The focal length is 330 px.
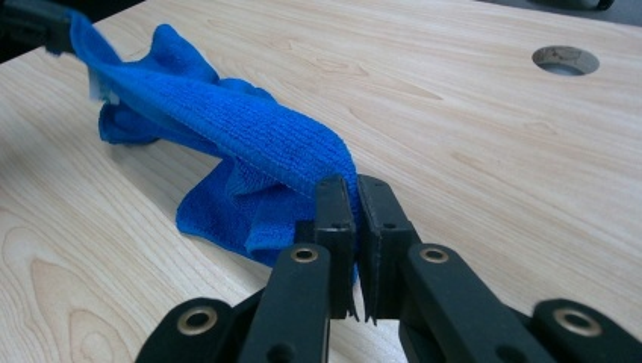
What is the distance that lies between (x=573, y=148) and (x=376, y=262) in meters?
0.218

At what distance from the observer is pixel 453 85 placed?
0.279 meters

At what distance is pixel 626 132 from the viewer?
22.3 cm

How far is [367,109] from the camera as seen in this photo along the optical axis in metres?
0.272

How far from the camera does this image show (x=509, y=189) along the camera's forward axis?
204 mm

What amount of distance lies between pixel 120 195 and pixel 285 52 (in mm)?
214

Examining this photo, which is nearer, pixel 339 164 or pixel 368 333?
pixel 339 164

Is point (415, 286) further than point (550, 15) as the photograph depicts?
No

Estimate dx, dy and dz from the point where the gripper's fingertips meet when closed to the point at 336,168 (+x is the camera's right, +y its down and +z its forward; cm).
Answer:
(-0.3, -1.1, 1.1)

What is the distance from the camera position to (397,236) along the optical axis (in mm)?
74

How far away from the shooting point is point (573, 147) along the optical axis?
22.0cm

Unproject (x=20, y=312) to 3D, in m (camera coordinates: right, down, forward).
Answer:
(-0.173, 0.076, 0.189)

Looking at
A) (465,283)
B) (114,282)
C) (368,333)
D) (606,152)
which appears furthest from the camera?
(606,152)

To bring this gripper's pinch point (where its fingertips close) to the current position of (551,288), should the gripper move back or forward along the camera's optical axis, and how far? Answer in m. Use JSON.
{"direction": "forward", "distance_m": 0.052}

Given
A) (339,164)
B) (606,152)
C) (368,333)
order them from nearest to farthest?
(339,164) < (368,333) < (606,152)

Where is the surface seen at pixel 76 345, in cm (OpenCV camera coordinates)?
(-12.9, 8.7, 17.2)

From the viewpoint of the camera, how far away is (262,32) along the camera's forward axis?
15.20 inches

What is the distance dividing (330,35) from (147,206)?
258 mm

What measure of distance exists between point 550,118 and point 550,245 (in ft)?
0.365

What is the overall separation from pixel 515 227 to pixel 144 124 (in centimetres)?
26.9

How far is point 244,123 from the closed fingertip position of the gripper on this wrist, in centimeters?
7.0

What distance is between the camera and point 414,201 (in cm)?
20.7

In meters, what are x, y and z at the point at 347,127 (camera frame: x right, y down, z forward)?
(0.021, -0.042, 0.260)

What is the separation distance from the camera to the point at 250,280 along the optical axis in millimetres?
185

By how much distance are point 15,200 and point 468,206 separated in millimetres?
328

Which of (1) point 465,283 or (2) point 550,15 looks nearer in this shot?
(1) point 465,283

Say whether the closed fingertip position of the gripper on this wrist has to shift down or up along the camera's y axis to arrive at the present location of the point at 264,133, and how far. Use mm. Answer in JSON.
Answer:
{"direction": "up", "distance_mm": 28}
